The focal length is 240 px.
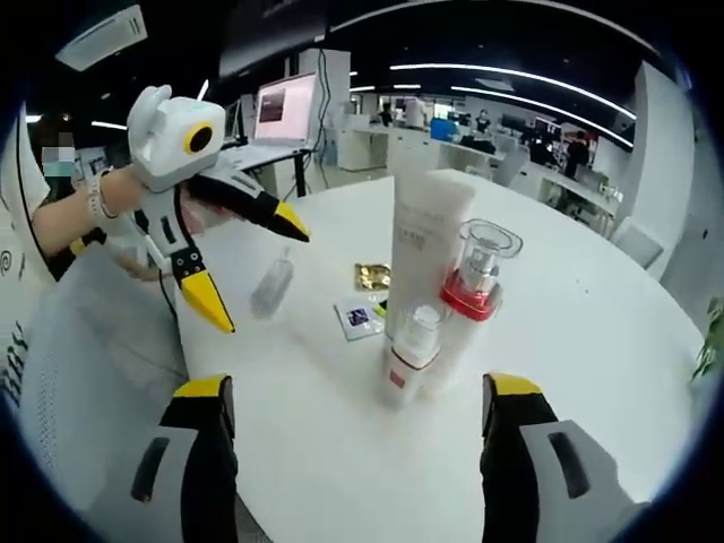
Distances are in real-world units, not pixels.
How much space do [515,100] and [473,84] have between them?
972mm

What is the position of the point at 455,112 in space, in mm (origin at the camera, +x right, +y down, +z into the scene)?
(2123, -3506, 4075)

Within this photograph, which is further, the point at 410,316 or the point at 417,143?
the point at 417,143

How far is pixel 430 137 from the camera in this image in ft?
7.847

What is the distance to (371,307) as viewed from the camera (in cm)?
30.5

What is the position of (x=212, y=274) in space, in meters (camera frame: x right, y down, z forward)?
(-0.254, 0.003, 0.361)

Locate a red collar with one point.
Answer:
(475,289)

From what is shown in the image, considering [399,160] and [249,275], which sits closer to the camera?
[249,275]

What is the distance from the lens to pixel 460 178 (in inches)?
36.09

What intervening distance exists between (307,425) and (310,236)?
0.348 m

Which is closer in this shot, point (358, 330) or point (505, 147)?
point (358, 330)

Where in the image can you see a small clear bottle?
(272, 286)

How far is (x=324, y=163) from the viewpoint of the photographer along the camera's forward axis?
153.39 inches

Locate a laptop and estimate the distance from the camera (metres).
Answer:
[283,108], 0.620 metres

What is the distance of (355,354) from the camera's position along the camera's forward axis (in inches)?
9.91

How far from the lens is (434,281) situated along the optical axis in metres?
0.165

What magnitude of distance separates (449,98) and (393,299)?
5.721 metres

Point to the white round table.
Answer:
(588, 339)

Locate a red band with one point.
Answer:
[408,360]

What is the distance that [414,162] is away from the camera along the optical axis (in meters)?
2.511

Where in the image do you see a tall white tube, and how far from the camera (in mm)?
(424,255), 163 mm

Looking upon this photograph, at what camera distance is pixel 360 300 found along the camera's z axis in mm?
316

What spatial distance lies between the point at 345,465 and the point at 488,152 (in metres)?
2.614
